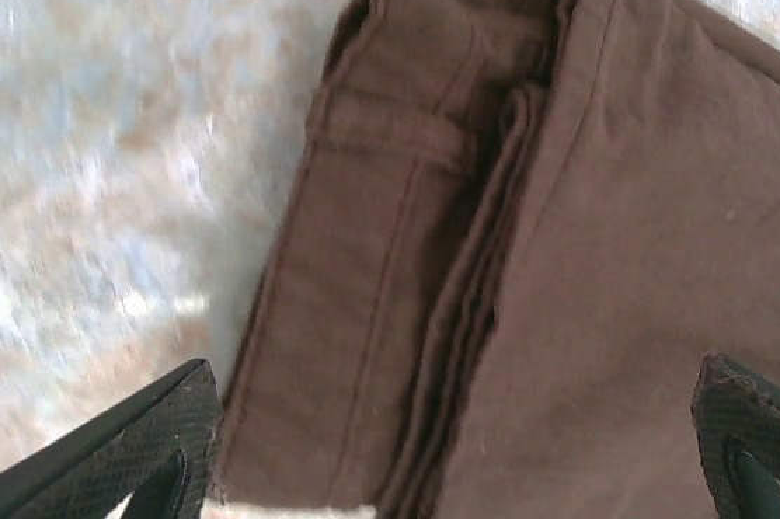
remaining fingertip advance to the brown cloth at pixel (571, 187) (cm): 7.6
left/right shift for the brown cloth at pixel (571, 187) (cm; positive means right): +3.4
